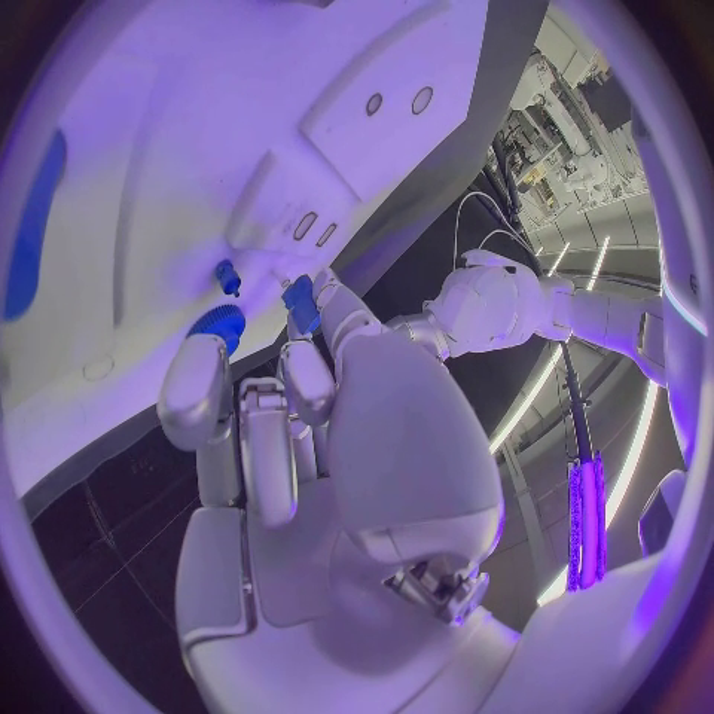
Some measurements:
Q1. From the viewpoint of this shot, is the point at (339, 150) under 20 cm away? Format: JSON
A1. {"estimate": true}

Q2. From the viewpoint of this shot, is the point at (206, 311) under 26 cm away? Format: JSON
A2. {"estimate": true}

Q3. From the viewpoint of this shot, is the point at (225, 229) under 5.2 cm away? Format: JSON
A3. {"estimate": false}

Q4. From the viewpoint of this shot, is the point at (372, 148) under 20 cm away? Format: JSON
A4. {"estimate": true}

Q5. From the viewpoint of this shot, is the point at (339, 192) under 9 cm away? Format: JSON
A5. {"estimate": false}

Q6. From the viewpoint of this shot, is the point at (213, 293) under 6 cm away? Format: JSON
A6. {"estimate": false}

